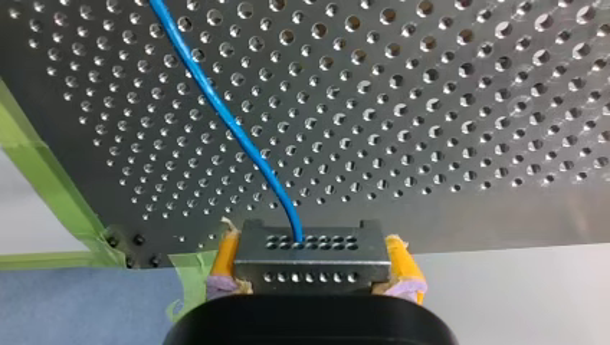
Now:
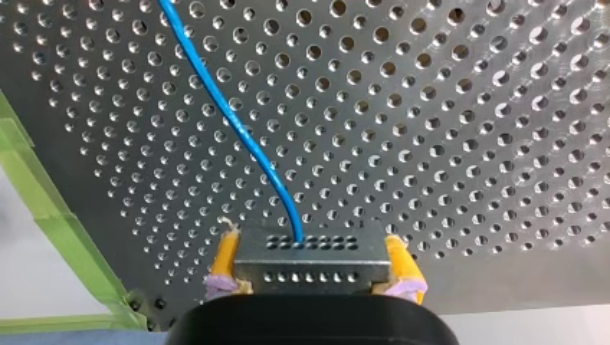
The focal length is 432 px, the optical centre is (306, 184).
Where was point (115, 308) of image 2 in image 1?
[93, 245]
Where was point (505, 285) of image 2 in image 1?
[491, 223]
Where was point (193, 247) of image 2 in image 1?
[171, 181]
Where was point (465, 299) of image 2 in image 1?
[450, 238]
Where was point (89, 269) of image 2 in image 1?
[64, 203]
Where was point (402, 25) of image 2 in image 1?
out of view
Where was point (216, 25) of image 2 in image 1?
out of view
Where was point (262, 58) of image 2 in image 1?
out of view
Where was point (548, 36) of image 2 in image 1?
out of view
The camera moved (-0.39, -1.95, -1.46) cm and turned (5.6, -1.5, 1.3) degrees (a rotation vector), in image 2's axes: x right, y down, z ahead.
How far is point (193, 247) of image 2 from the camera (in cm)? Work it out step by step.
Same point in image 1: (171, 181)
Lens distortion: small
With the camera's turn undone = (171, 181) rotated by (-5.6, 1.5, -1.3) degrees = (183, 226)
Shift in y = 226 - 247 = -21 px
Pixels from centre = 226 - 184 = 42 px
Depth = (focal length * move down - pixels from centre * move ahead) / shift = (432 * (-1.95) - 42 * (-1.46)) / (-21) = (-842.4 - (-61.32)) / (-21) = -781.08 / (-21) = 37.2 cm
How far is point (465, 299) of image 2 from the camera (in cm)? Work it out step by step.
Same point in image 1: (450, 238)
Lens distortion: small
With the camera's turn undone = (450, 238) rotated by (-5.6, 1.5, -1.3) degrees = (467, 279)
Shift in y = 279 - 299 = -20 px
Pixels from centre = 279 - 184 = 95 px
Depth = (focal length * move down - pixels from centre * move ahead) / shift = (432 * (-1.95) - 95 * (-1.46)) / (-20) = (-842.4 - (-138.7)) / (-20) = -703.7 / (-20) = 35.2 cm
